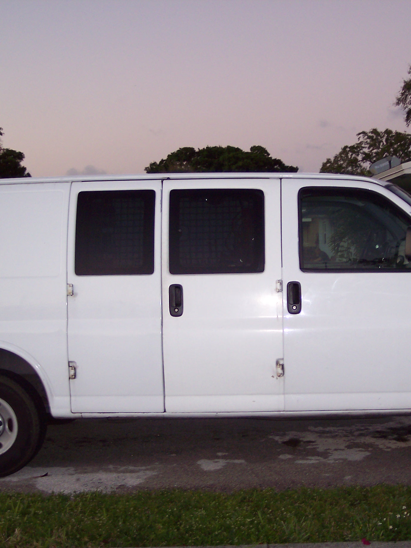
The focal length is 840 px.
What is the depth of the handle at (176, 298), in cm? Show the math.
Endpoints: (175, 284), (176, 316)
Actual size ≈ 21.8 cm
Size in the image = √((176 − 175)² + (316 − 284)²) = 32 px
Depth = focal length × actual size / size in the image = 840 × 21.8 / 32 = 572.2 cm
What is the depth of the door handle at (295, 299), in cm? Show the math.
Endpoints: (294, 281), (294, 314)
Actual size ≈ 21.6 cm
Size in the image = 314 − 281 = 33 px
Depth = focal length × actual size / size in the image = 840 × 21.6 / 33 = 549.8 cm
